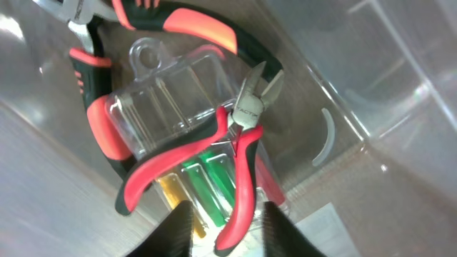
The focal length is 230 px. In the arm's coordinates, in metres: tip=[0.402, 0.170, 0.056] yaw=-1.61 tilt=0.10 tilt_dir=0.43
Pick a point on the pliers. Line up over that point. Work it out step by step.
Pliers: pixel (183, 147)
Spot straight below the gripper: (229, 163)
Offset right in the picture: about -0.022 m
Offset up in the picture: about 0.019 m
Picture right, in the arm's axes = (cos(yaw), sin(yaw)) = (cos(-1.61), sin(-1.61)) = (-0.039, -0.999)
Picture up, in the arm's axes = (-sin(yaw), cos(yaw)) = (0.999, -0.039)
Move = offset right * picture right + offset up * picture up = -0.022 * (-0.039, -0.999) + 0.019 * (0.999, -0.039) = (0.020, 0.021) m
Goal = tip + move = (0.402, 0.170) + (0.020, 0.021) = (0.422, 0.191) m
Distance to move = sqrt(0.020^2 + 0.021^2) = 0.029 m
Lined up already (within 0.02 m)? 0.029 >= 0.02, so no
